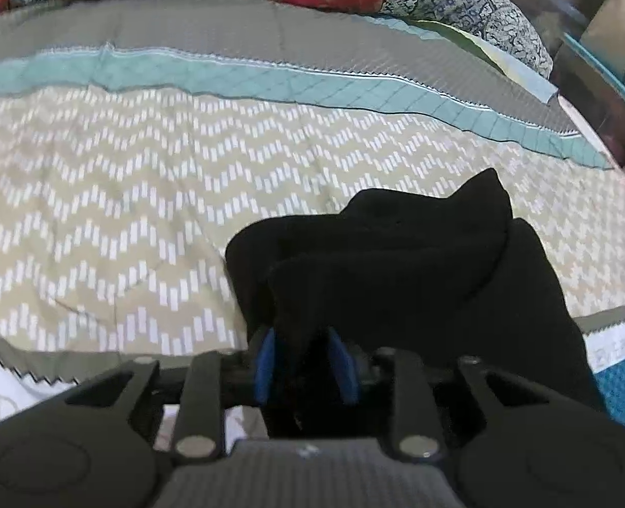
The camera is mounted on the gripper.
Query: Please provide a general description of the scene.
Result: A black gripper with blue-tipped fingers is positioned at a piece of dark fabric lying on a patterned bedspread. The bedspread has beige, grey and teal sections, with rows of pale dashes arranged in zigzags. Further fabric and assorted items are partly visible along the far edge.
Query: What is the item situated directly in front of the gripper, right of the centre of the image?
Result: A crumpled piece of black fabric
Query: What distance is the chevron bedspread located at (95,212) from the camera at in cm? Just the number.
Result: 23.1
Query: Could you estimate how far point (487,60) is from the camera in cm? Just the number.
Result: 64.2
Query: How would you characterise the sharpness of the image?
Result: Somewhat soft, with limited fine detail
